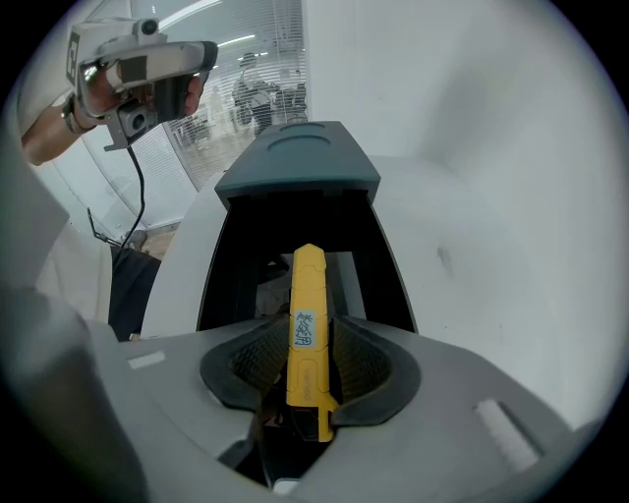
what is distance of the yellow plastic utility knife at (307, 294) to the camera ~10.3 centimetres
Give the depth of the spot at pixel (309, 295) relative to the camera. ~10.3 centimetres
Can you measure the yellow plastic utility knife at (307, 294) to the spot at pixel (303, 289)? ~0.5 centimetres
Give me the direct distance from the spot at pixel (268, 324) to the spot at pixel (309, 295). ~3.5 centimetres
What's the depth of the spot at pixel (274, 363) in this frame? ~7.9 centimetres
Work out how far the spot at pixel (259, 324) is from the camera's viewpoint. ~7.6 centimetres
